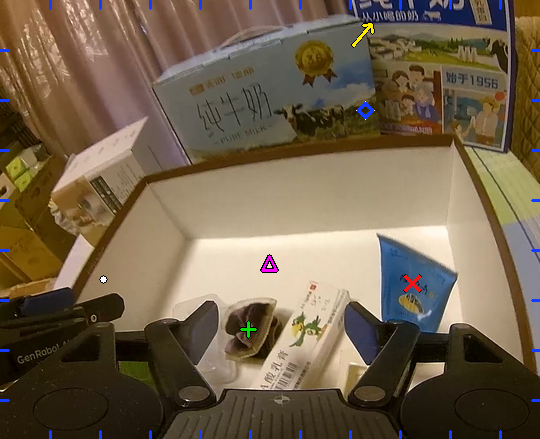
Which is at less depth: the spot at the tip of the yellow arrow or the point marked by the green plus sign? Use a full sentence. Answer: Out of the spot at the tip of the yellow arrow and the point marked by the green plus sign, closest to the camera is the point marked by the green plus sign.
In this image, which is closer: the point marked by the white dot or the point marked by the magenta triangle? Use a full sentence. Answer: Of the point marked by the white dot and the point marked by the magenta triangle, the shallower in depth is the point marked by the white dot.
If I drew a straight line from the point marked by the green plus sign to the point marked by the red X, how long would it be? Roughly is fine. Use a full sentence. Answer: The estimated distance from the point marked by the red X to the point marked by the green plus sign is 14 centimetres.
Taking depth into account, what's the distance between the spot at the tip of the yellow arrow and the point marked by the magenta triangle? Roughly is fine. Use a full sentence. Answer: The segment joining the spot at the tip of the yellow arrow and the point marked by the magenta triangle has a length of 35 centimetres.
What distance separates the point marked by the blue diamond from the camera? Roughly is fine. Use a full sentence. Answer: The point marked by the blue diamond lies at roughly 37 centimetres from the camera.
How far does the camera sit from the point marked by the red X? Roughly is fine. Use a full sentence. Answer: Seen from the camera, the point marked by the red X lies at a depth of 15 centimetres.
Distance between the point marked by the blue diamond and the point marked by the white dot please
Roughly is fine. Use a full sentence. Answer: The point marked by the white dot lies at a distance from the point marked by the blue diamond of about 38 centimetres.
